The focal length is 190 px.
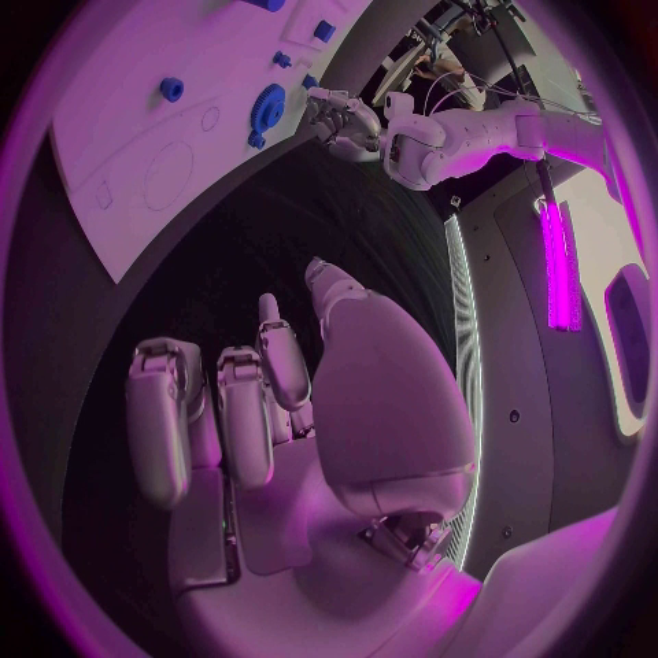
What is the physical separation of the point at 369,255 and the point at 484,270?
1.60m

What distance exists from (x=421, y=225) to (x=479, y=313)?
97.5 centimetres

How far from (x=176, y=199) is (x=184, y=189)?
13 millimetres

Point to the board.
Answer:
[124, 152]

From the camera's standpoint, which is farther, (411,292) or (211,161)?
(411,292)

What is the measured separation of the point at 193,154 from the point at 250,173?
0.20 m

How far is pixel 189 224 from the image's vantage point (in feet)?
0.73

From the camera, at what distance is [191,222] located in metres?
0.23

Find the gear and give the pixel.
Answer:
(267, 103)

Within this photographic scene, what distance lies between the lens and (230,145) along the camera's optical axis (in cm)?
18.0

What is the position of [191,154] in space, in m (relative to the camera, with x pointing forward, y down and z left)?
(0.130, -0.145, 0.137)

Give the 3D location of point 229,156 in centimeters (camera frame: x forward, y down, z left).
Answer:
(19.4, -18.8, 12.9)

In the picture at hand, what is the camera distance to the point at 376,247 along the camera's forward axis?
1.12 m

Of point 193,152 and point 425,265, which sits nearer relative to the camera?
point 193,152

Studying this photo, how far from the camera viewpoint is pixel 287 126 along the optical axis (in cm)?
26.7

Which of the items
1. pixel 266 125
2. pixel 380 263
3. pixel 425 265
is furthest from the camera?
pixel 425 265

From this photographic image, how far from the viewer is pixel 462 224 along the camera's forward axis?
2.22m

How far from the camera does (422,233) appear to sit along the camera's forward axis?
5.687ft

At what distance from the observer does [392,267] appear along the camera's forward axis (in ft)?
3.88
